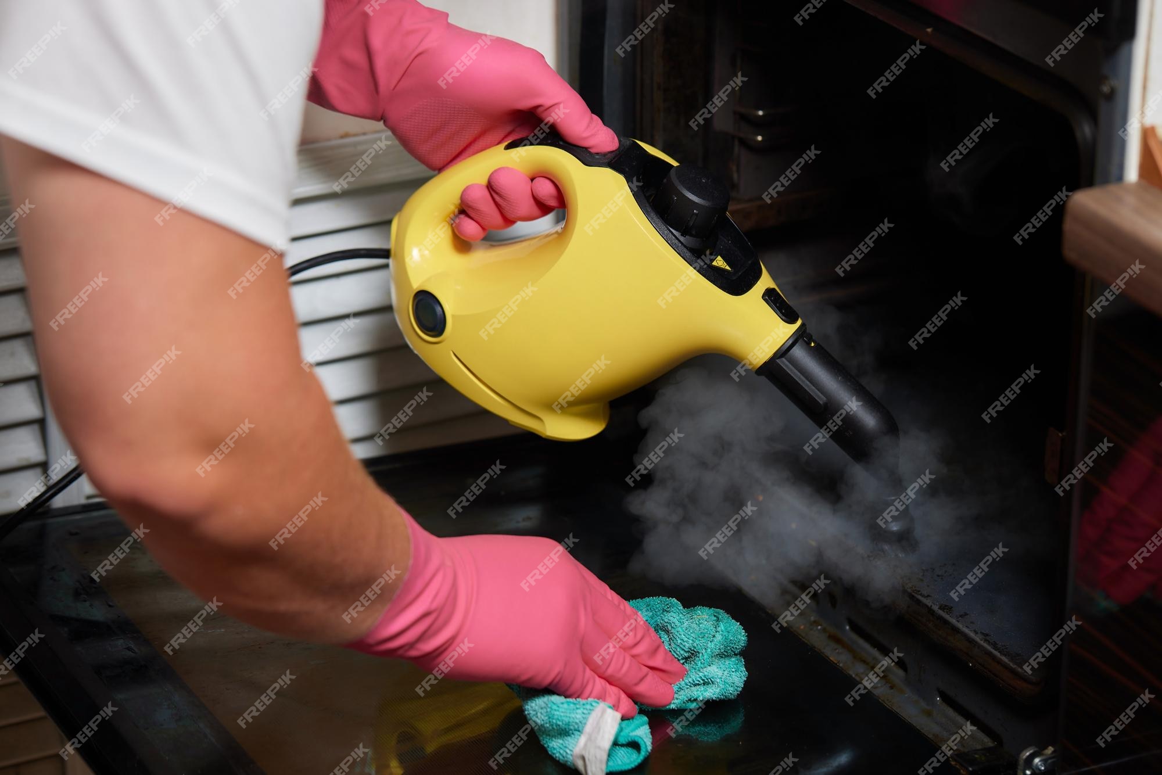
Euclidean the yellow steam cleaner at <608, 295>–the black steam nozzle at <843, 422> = 172 mm
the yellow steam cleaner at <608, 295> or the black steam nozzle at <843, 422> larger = the yellow steam cleaner
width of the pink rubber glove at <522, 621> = 88 mm
